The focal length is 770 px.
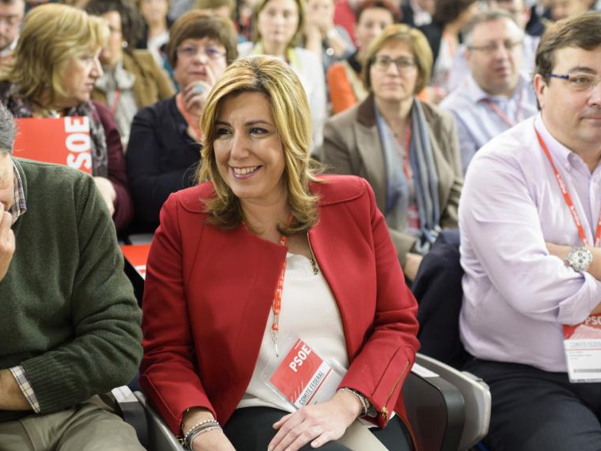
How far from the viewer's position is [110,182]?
297 cm

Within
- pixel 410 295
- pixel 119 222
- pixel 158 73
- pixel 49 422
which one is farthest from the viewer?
pixel 158 73

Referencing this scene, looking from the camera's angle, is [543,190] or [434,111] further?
[434,111]

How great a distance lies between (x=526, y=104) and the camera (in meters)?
4.30

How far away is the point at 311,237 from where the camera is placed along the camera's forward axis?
202 cm

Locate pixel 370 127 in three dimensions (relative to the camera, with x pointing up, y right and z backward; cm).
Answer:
(45, 32, -355)

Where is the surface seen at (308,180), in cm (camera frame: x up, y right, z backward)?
(12, 2, -209)

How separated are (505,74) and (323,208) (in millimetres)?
2490

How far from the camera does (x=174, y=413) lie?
5.97 ft

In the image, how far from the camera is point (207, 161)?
2036mm

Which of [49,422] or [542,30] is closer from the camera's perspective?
[49,422]

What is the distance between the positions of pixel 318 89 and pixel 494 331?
105 inches

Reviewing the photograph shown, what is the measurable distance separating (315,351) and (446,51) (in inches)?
187

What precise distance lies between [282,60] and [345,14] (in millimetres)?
5784

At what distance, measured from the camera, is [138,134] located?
325 cm

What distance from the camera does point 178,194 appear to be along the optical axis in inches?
80.6

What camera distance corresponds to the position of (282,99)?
76.4 inches

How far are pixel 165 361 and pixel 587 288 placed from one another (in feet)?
3.87

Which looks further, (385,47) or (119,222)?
(385,47)

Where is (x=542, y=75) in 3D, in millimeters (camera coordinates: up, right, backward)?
(470, 757, -2453)

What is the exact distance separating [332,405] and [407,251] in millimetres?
1456

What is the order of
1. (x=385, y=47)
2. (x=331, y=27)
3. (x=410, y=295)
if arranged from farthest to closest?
(x=331, y=27)
(x=385, y=47)
(x=410, y=295)

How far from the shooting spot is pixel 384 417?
6.39 ft
